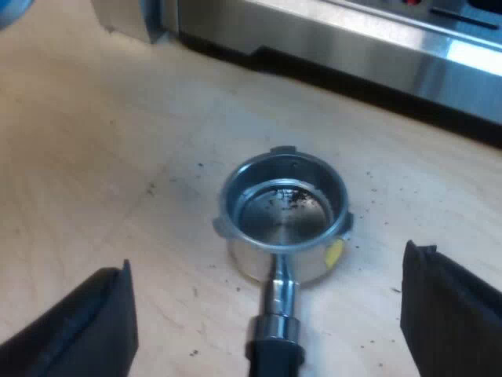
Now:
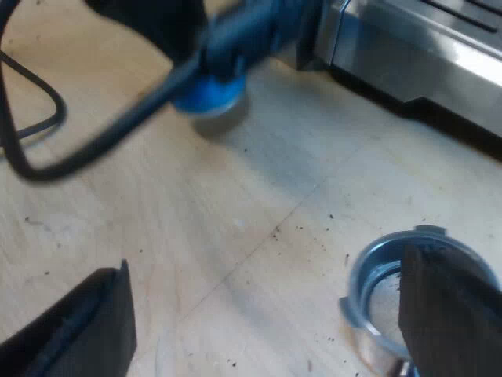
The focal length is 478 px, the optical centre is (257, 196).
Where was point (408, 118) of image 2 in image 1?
[258, 71]
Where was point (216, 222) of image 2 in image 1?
[90, 191]
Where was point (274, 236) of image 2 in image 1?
[150, 191]
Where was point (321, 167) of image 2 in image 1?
[186, 125]
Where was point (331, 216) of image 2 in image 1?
[200, 165]
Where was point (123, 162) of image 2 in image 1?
out of view
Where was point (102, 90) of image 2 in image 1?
out of view
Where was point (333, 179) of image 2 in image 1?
[198, 133]
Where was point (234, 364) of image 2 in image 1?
hidden
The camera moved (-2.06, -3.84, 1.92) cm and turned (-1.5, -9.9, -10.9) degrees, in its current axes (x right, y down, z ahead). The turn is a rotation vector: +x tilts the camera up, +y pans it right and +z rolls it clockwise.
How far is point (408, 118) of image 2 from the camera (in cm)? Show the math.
In image 1: (258, 71)
Lens distortion: small
Without the rotation = (258, 71) rotated by (1.5, 9.9, 10.9) degrees = (367, 65)
Disparity in y = 65 - 118 = -53 px
Pixels from centre = 65 - 196 = -131 px
Depth = (focal length * move down - pixels from centre * move ahead) / disparity = (478 * (-3.84) - (-131) * 1.92) / (-53) = (-1835.52 - (-251.52)) / (-53) = -1584 / (-53) = 29.9 cm
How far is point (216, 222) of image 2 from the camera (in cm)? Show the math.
In image 1: (90, 191)
Lens distortion: small
Without the rotation = (90, 191) rotated by (1.5, 9.9, 10.9) degrees = (182, 156)
Disparity in y = 156 - 222 = -66 px
Pixels from centre = 156 - 196 = -40 px
Depth = (focal length * move down - pixels from centre * move ahead) / disparity = (478 * (-3.84) - (-40) * 1.92) / (-66) = (-1835.52 - (-76.8)) / (-66) = -1758.72 / (-66) = 26.6 cm
